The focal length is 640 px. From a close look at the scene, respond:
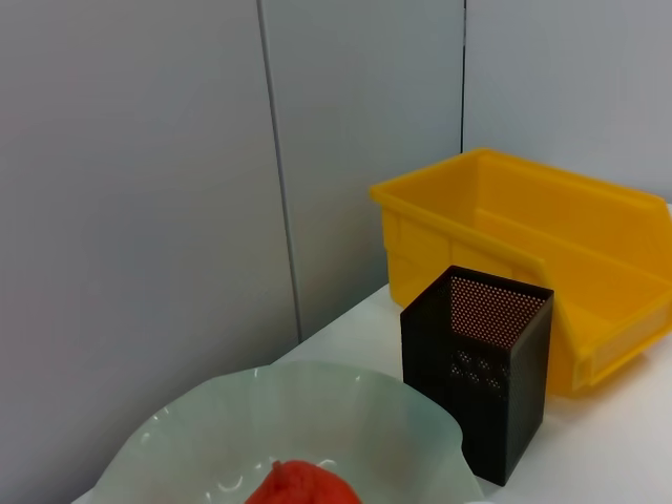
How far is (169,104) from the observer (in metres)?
0.43

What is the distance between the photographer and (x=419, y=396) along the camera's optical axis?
15.80 inches

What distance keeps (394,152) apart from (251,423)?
36.9 centimetres

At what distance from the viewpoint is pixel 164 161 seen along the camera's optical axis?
44.0 cm

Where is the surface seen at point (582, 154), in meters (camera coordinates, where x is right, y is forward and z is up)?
(0.314, 0.795, 0.123)

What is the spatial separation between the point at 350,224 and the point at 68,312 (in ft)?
1.00

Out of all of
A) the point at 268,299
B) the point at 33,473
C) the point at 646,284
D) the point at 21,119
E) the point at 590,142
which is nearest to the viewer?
the point at 21,119

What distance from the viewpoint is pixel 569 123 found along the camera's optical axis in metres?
0.79

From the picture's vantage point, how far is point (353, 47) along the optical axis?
0.59 meters

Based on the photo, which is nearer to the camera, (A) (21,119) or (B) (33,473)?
(A) (21,119)

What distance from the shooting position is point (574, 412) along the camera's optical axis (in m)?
0.46

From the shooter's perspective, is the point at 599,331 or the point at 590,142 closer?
the point at 599,331

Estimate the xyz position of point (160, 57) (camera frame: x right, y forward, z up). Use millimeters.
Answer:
(-109, 417, 128)

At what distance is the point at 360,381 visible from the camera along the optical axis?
0.43 m

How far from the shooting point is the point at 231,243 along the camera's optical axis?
510mm

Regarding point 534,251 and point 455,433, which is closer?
point 455,433

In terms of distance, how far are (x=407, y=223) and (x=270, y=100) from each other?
0.15 metres

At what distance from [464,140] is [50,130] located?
60.7 cm

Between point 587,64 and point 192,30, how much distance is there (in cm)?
50.4

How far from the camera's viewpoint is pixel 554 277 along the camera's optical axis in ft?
1.87

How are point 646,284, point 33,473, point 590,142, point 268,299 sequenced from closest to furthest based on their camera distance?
1. point 33,473
2. point 646,284
3. point 268,299
4. point 590,142

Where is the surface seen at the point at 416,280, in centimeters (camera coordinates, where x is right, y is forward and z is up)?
(7.6, 55.1, -2.3)

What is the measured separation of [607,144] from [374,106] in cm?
31.7
